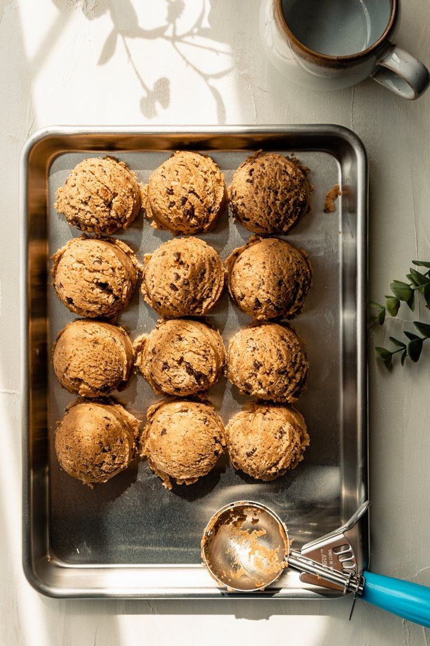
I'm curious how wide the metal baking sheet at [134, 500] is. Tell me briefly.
Approximately 24.5 centimeters.
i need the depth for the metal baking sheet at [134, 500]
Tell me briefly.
59.5 centimeters or so.
